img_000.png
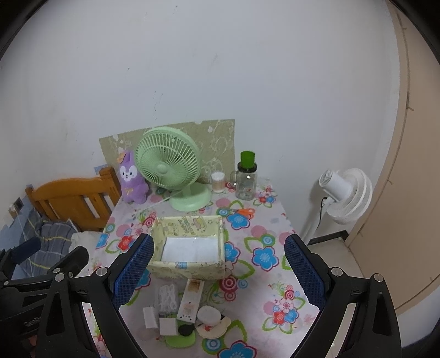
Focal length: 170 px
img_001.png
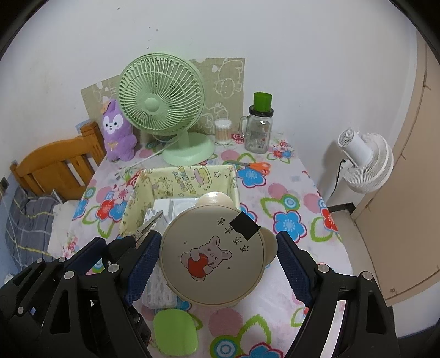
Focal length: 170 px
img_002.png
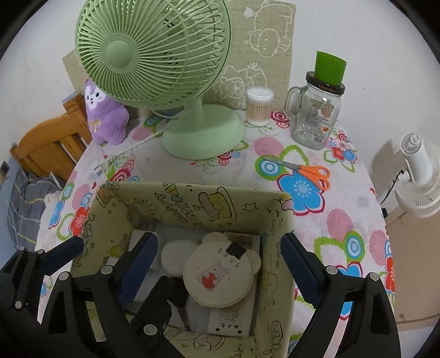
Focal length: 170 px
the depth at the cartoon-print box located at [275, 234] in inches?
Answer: 5.5 inches.
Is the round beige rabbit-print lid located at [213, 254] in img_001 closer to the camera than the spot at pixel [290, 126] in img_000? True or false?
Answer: True.
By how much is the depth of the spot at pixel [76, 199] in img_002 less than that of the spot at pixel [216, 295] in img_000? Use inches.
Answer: 3.7 inches.
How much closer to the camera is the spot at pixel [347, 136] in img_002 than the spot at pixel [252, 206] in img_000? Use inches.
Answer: 12.5 inches.
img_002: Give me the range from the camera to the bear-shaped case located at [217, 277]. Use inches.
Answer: 6.0 inches.
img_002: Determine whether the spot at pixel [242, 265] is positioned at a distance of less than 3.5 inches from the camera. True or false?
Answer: False.
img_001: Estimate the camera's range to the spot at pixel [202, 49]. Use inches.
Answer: 15.2 inches.
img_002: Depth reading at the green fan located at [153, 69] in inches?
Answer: 5.2 inches.
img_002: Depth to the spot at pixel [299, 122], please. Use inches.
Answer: 10.9 inches.
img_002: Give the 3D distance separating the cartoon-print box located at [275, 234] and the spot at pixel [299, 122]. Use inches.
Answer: 9.3 inches.
